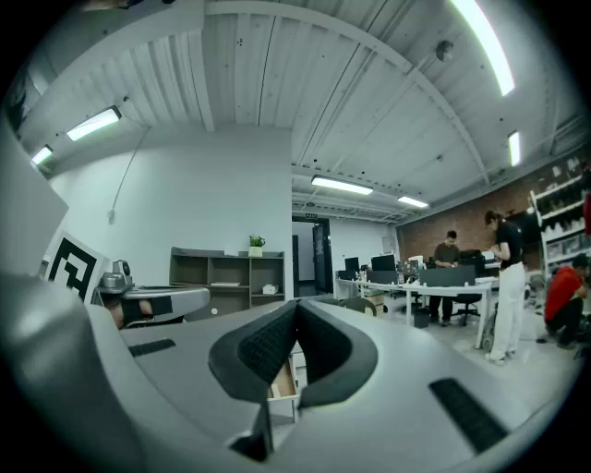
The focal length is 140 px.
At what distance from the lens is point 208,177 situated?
1106mm

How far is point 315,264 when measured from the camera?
14.287ft

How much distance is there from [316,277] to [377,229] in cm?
269.1

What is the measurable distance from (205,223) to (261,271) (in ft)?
2.000

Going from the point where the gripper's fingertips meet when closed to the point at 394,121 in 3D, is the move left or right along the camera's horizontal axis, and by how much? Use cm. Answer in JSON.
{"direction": "right", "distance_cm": 123.2}

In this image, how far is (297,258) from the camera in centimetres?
421.5

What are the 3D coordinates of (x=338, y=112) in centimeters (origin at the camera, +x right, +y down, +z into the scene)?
(47.5, -139.3, 125.6)

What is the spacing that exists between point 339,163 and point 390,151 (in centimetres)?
87.5

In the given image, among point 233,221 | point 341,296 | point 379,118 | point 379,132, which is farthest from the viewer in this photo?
point 341,296

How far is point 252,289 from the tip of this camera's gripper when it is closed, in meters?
1.040

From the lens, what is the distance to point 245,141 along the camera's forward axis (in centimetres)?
129.9

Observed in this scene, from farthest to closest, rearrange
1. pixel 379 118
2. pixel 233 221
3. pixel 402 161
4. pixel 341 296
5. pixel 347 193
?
pixel 341 296 → pixel 347 193 → pixel 402 161 → pixel 379 118 → pixel 233 221

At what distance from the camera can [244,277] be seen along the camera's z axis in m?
1.018

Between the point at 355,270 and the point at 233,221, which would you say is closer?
the point at 233,221

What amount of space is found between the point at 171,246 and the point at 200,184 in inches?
23.41

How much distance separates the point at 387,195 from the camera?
107.27 inches

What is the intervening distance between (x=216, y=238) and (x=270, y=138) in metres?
1.240

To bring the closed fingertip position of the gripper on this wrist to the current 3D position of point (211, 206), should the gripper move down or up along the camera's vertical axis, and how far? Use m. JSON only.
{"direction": "up", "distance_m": 0.288}

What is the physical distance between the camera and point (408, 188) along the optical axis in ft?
8.889

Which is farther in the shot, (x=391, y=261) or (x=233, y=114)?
(x=391, y=261)

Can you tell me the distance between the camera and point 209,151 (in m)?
1.163

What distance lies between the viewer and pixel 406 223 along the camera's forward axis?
406.1 centimetres

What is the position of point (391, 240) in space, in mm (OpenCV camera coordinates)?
(3482, 240, 4522)

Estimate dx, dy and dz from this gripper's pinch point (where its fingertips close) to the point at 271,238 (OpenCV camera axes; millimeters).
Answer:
(-200, -14, 1040)

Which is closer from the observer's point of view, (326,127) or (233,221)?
(233,221)

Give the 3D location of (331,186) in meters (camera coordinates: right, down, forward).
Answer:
(0.536, -0.753, 2.087)

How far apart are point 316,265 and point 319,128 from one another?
3.679 metres
